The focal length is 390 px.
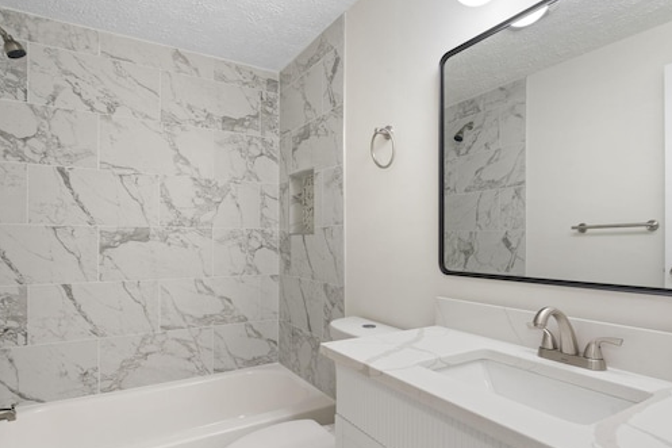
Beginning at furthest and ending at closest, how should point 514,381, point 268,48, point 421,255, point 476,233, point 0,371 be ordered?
point 268,48 > point 0,371 > point 421,255 > point 476,233 > point 514,381

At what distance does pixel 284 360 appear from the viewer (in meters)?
2.60

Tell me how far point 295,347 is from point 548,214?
1.80 metres

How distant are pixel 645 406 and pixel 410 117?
1257 millimetres

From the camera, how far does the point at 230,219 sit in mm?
2564

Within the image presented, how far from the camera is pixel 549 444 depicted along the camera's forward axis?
0.57 meters

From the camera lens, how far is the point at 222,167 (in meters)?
2.55

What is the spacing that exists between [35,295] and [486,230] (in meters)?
2.25

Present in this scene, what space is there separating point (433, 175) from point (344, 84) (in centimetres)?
85

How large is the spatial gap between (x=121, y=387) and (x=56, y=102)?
163 centimetres

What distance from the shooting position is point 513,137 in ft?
4.08

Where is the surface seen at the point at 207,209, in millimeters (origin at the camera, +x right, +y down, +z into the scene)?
(-829, -89, 2485)

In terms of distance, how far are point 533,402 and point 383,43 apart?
157 cm

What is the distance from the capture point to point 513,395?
104 cm

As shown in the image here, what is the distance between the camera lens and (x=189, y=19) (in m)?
2.13

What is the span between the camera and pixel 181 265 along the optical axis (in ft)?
7.84

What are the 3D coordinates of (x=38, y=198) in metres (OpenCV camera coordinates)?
(-1.58, -0.13, 2.04)

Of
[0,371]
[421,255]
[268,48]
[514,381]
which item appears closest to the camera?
[514,381]

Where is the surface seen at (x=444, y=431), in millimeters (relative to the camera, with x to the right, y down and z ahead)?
(222, 427, 770)

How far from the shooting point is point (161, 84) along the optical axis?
2.38 meters

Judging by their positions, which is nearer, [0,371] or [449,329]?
[449,329]

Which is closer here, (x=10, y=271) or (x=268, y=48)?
(x=10, y=271)

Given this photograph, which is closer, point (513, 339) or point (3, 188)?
point (513, 339)
